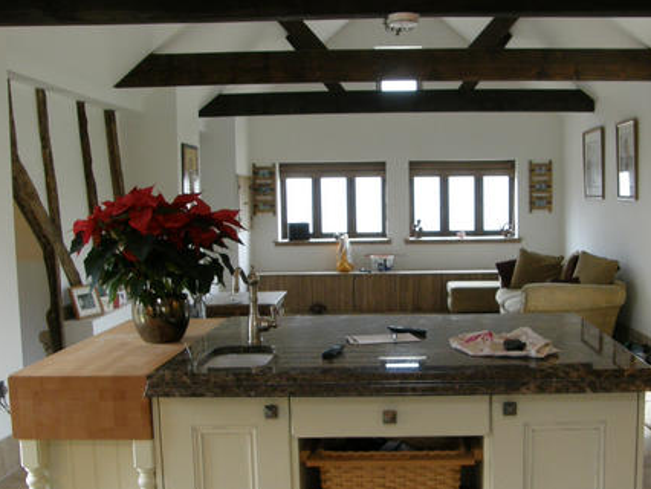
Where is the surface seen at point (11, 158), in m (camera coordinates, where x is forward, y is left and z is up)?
(4.78, 1.79, 0.49)

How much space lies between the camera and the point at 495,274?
29.4 feet

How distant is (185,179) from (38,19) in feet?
11.6

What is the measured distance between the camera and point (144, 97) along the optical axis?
6.94m

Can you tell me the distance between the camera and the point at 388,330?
275cm

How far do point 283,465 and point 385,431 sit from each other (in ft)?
1.02

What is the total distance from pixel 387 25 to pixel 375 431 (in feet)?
9.54

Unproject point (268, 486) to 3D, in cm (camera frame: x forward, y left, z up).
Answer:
(227, 16, -70)

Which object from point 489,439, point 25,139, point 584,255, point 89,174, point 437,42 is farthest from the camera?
point 437,42

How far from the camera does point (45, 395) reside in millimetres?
2290

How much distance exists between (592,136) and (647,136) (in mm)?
1540

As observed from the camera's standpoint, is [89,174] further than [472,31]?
No

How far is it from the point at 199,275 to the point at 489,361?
958 mm

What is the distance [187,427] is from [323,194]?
7.35 meters

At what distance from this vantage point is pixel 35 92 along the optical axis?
5.22 metres

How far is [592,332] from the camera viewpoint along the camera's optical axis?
271cm

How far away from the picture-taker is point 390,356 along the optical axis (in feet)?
7.71

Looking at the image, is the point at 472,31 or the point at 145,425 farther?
the point at 472,31

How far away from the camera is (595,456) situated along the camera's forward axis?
7.15ft

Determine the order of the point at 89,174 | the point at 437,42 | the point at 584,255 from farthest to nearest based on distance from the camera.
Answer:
the point at 437,42 → the point at 584,255 → the point at 89,174

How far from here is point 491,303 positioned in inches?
317

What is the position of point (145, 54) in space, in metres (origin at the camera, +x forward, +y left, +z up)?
(6.22, 1.34, 1.42)
